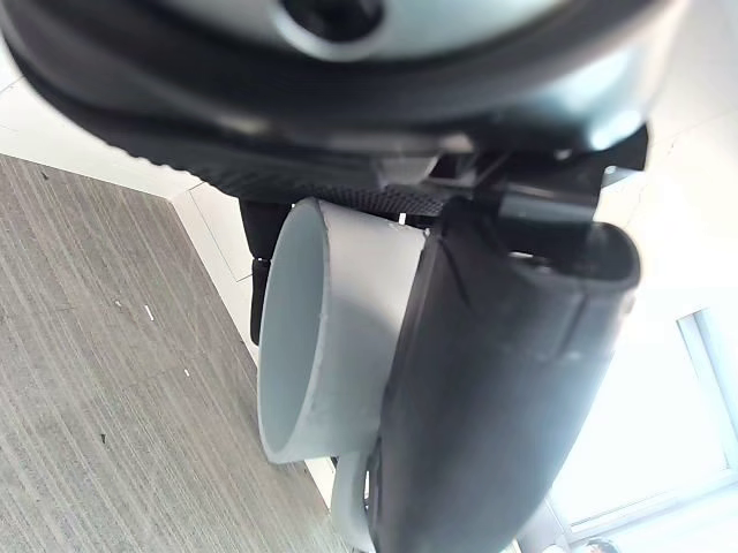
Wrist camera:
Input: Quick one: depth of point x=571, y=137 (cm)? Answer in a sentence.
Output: Relative to the camera, point x=571, y=137 sits at a depth of 5.6cm.
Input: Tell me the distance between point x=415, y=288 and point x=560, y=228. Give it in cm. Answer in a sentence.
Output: In the real scene, point x=415, y=288 and point x=560, y=228 are separated by 2.7cm, point to point.
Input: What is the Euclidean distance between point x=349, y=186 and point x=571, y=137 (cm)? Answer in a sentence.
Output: Taking depth into account, point x=349, y=186 and point x=571, y=137 are 3.8cm apart.
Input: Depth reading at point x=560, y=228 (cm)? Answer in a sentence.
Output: Point x=560, y=228 is at a depth of 6.0cm.
